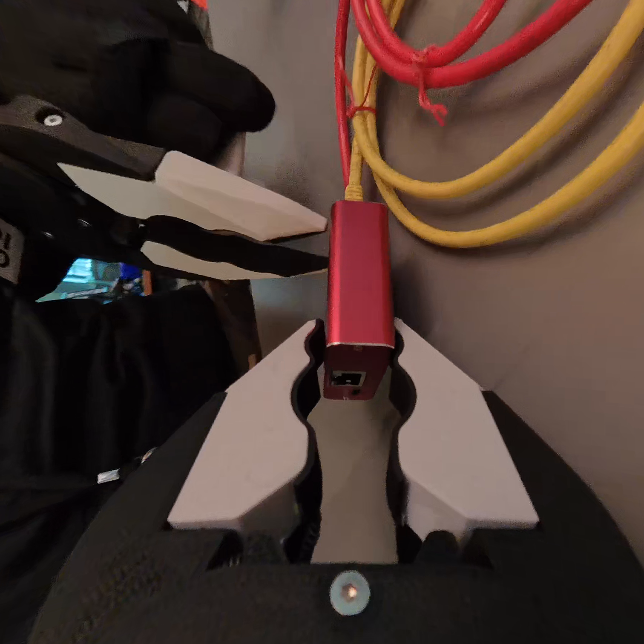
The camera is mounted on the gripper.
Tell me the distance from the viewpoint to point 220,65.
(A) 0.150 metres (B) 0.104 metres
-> (A)
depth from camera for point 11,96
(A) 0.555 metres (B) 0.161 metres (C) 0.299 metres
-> (B)
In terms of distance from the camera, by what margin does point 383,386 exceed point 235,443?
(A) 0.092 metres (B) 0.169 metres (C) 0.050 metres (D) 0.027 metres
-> (A)
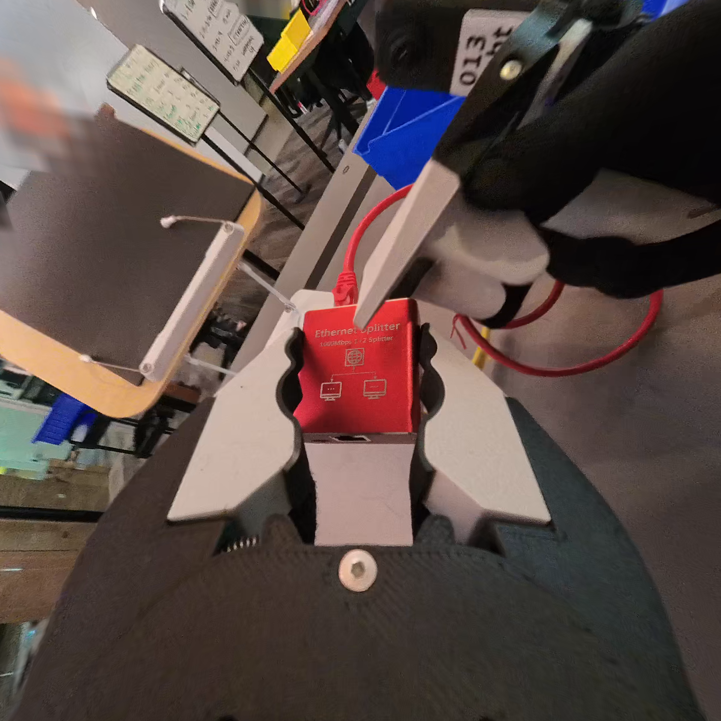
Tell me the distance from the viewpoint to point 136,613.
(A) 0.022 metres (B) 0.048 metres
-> (B)
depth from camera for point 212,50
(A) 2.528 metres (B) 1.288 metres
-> (B)
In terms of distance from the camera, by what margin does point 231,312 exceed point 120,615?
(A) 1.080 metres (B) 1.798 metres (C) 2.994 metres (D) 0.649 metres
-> (C)
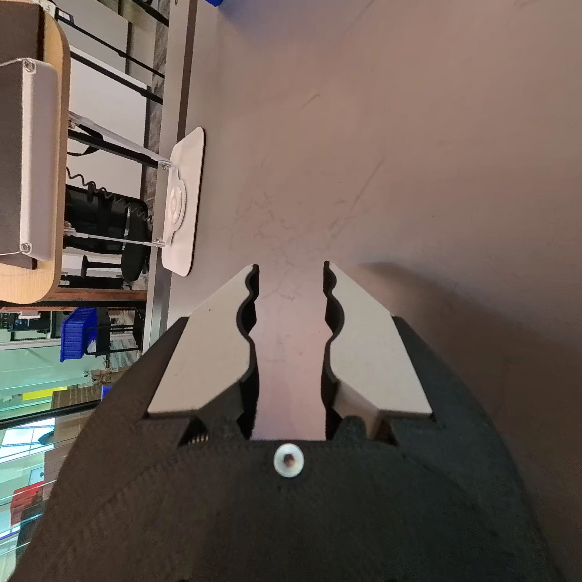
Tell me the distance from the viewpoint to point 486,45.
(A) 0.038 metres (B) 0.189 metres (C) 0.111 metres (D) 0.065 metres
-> (C)
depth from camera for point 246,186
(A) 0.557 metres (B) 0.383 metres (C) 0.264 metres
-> (C)
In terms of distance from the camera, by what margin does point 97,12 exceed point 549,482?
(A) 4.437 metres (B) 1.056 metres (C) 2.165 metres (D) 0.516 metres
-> (A)
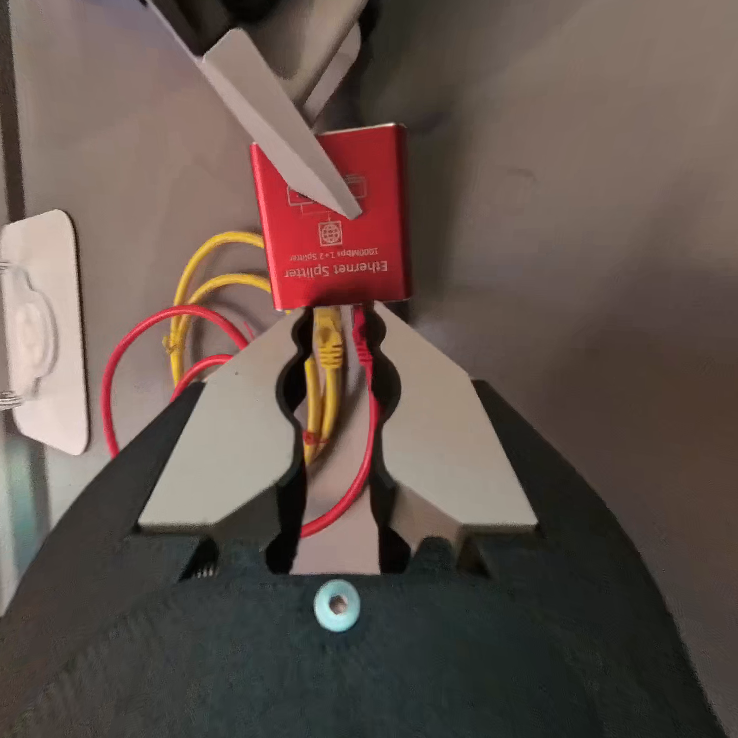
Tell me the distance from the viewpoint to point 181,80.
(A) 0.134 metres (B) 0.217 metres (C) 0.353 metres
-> (B)
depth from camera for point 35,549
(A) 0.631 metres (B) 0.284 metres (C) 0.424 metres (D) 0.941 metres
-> (C)
